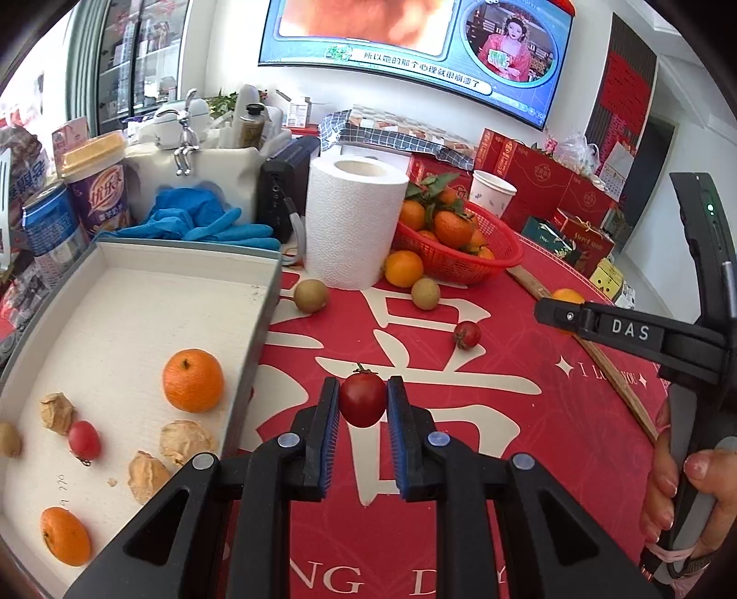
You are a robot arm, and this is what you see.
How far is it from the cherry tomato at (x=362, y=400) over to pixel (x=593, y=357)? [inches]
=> 11.8 in.
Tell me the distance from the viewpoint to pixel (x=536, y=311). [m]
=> 0.174 m.
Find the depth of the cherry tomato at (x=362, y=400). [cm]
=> 10.5 cm.
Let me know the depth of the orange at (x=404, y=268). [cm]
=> 24.2 cm.
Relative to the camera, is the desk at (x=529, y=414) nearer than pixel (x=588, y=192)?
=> Yes.
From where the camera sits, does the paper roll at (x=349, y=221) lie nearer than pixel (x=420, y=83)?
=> Yes.
